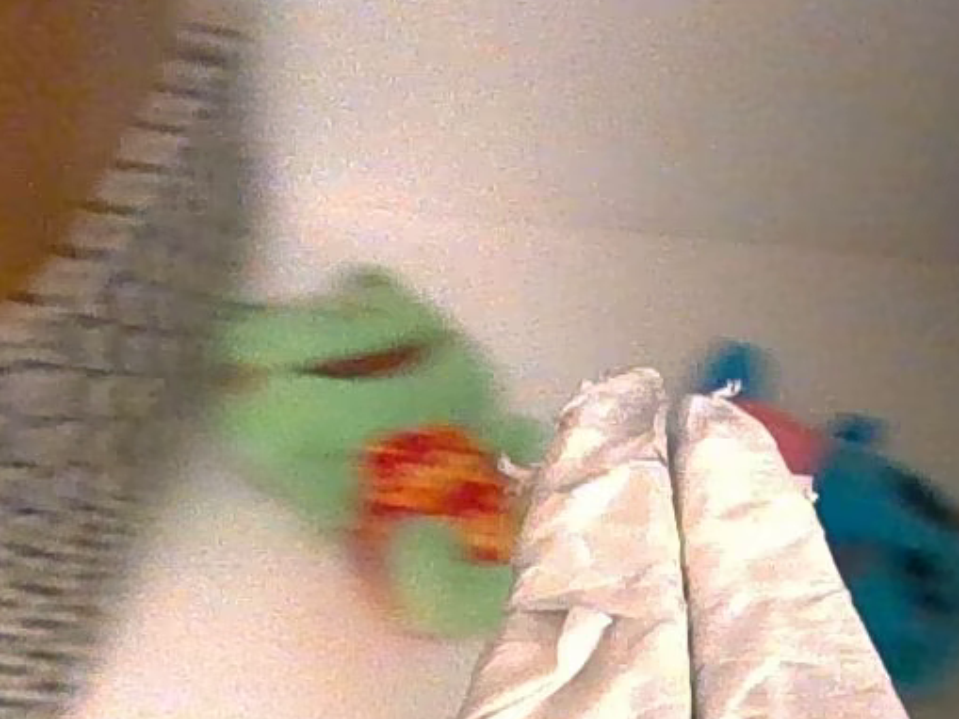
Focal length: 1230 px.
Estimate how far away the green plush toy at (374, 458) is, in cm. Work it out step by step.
Actual size ≈ 11.0 cm
Edge pixels: (313, 524), (475, 351)
Size in the image = √((475 − 313)² + (524 − 351)²) = 237 px
Distance from the camera = focal length × actual size ÷ size in the image = 1230 × 11.0 ÷ 237 = 57.1 cm
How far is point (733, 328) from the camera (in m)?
0.72
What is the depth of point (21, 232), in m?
0.30
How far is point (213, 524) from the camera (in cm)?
54.0
